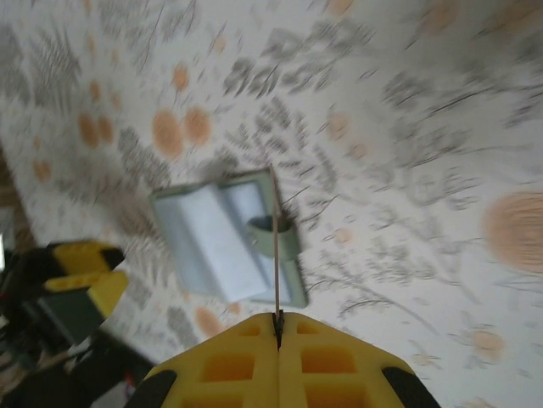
Which sits further from the lens, the surface at (414,141) or the surface at (144,17)?
the surface at (144,17)
I want the one farther from the camera, the surface at (378,187) or the surface at (489,220).
the surface at (378,187)
Please report the distance between the lens and the surface at (83,280).
28.8 cm
